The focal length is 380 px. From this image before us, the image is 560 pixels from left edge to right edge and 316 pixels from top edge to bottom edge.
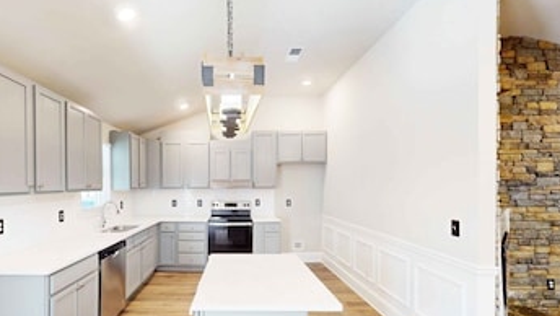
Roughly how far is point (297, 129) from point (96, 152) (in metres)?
3.45

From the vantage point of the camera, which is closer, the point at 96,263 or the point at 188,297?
the point at 96,263

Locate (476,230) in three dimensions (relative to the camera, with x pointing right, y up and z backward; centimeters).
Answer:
(124, -49, -262)

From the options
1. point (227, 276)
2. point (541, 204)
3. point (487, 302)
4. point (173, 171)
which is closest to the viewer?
point (227, 276)

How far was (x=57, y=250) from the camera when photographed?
9.68ft

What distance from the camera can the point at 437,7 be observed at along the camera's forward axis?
3.14 metres

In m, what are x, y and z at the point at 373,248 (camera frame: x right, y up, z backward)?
(0.99, -1.02, -4.29)

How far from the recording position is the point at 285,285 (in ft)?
6.55

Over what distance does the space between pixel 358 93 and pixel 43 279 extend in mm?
3937

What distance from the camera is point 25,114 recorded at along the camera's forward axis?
246 centimetres

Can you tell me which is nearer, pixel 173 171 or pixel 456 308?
pixel 456 308

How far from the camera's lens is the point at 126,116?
5.01 meters

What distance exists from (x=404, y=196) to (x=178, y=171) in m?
3.72

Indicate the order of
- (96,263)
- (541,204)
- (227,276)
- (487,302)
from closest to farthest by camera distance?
1. (227,276)
2. (487,302)
3. (96,263)
4. (541,204)

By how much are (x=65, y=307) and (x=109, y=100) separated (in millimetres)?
2503

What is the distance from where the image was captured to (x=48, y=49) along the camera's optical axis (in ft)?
8.74

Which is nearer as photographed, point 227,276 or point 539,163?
point 227,276

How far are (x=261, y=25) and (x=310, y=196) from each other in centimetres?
370

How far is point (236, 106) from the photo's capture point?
1.95 metres

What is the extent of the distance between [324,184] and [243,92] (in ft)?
15.5

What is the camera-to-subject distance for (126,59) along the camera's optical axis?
11.0 ft

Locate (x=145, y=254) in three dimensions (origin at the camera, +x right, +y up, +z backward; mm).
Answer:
(-1838, -1315, -4805)

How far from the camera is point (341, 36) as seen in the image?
13.1ft
